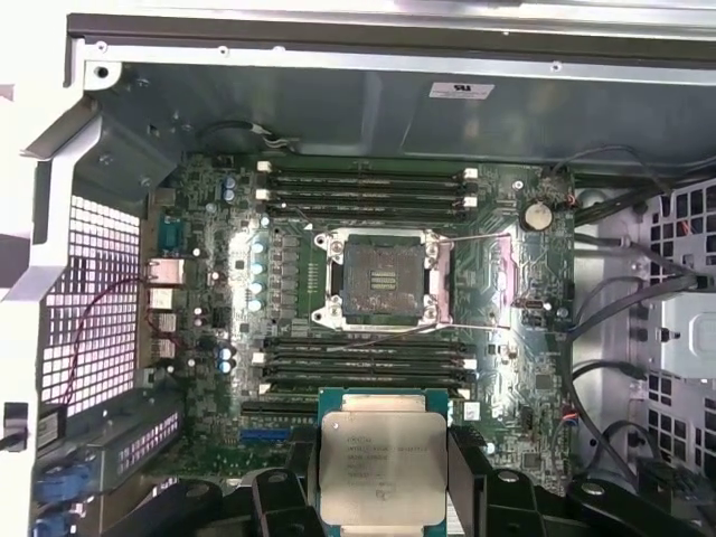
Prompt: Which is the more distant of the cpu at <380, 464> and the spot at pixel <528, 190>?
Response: Looking at the cpu at <380, 464> and the spot at pixel <528, 190>, the one further back is the spot at pixel <528, 190>.

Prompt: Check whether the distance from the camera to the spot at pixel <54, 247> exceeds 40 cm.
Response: no

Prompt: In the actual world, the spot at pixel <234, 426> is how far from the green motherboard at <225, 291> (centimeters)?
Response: A string stretched from the spot at pixel <234, 426> to the green motherboard at <225, 291> would measure 9.9 cm.

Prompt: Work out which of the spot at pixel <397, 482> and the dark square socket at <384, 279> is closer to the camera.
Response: Of the spot at pixel <397, 482> and the dark square socket at <384, 279>, the shallower in depth is the spot at pixel <397, 482>.

